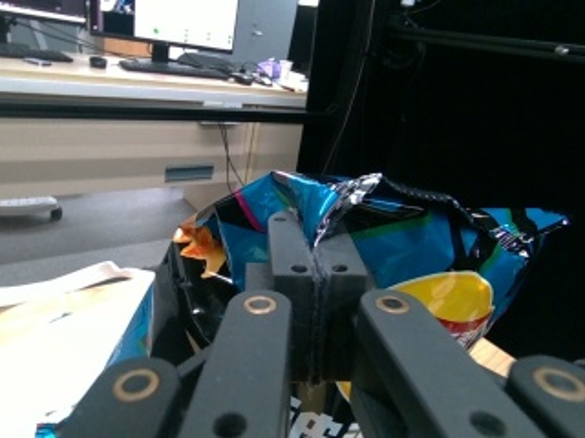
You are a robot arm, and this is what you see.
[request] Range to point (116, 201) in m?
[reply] 2.02 meters.
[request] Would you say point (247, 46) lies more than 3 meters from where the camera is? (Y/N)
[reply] Y.
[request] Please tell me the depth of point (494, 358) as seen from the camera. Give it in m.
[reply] 0.55 meters.
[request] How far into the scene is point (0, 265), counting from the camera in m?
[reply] 1.38 meters.
